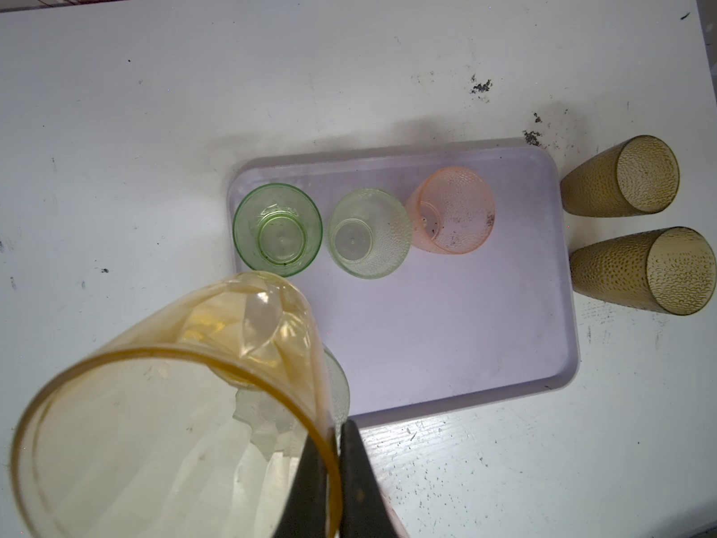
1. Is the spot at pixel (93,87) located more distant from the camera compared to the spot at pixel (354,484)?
yes
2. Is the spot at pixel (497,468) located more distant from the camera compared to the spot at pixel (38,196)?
yes
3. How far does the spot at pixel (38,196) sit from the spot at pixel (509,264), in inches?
20.1
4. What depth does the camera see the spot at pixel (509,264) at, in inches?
14.8
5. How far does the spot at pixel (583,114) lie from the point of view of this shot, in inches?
15.9
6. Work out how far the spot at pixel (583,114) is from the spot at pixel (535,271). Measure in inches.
7.8
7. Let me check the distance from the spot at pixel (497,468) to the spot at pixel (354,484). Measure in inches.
15.1
